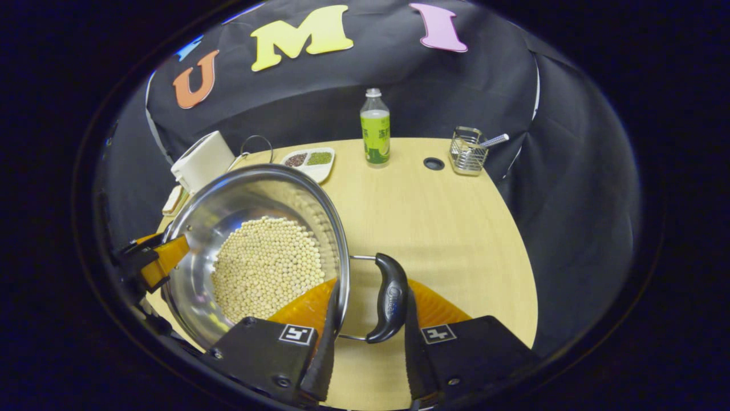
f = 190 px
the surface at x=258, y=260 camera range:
20 centimetres.
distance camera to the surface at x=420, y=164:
45 centimetres.
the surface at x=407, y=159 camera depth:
47 centimetres.
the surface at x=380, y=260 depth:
13 centimetres.
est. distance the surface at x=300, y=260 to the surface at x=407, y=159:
40 centimetres.
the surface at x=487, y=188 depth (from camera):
38 centimetres.
